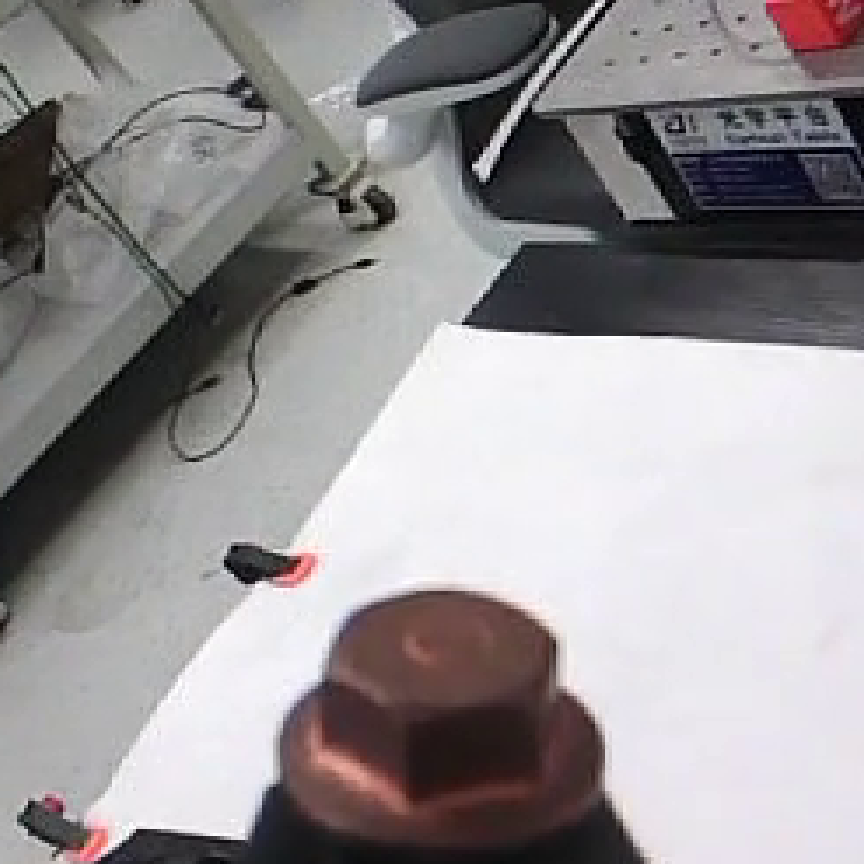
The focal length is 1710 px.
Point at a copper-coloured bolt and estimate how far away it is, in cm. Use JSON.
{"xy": [435, 736], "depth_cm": 9.7}
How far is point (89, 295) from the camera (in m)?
2.656
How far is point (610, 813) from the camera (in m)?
0.107
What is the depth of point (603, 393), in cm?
80.7
